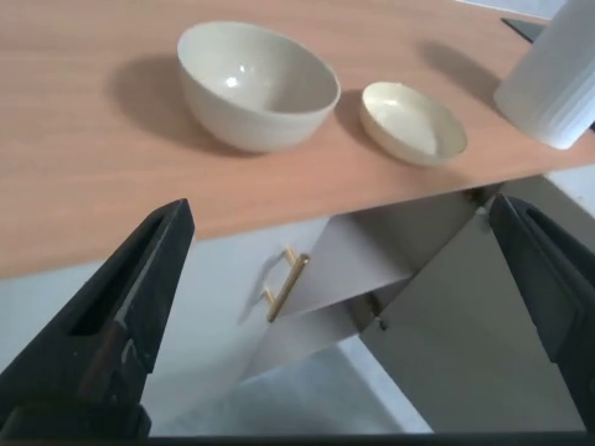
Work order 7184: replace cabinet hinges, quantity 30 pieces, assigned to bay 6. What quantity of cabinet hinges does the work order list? The work order lists 30 pieces.
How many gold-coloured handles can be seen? One handle
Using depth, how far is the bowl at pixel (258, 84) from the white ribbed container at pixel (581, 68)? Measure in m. Somewhere around 0.446 m.
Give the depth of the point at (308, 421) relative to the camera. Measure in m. Its depth is about 0.991 m.
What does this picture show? A gripper's dark fingers frame a wooden countertop holding pale dishes and a white ribbed object, with an open cabinet underneath.
